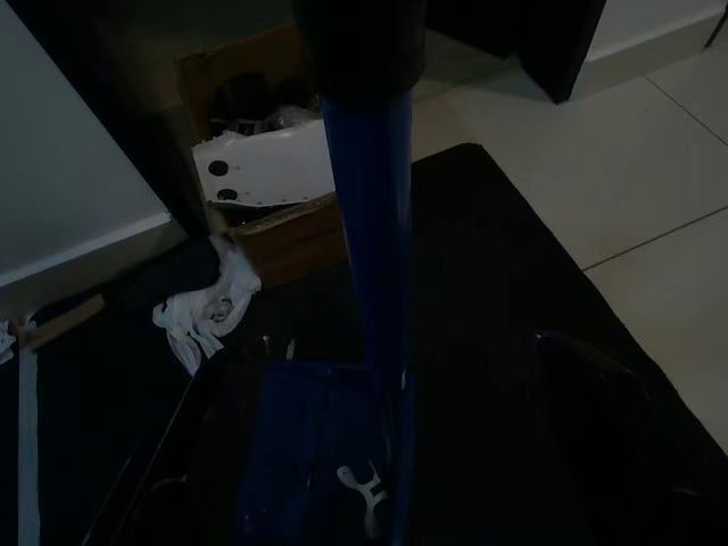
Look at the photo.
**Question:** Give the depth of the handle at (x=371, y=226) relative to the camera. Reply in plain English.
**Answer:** Its depth is about 9.4 centimeters.

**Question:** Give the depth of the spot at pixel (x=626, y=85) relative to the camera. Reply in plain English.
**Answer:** Its depth is about 92.5 centimeters.

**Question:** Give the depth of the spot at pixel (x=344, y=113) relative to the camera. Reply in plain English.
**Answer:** Its depth is about 7.1 centimeters.

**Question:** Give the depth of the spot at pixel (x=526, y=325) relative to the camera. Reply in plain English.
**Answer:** Its depth is about 68.3 centimeters.

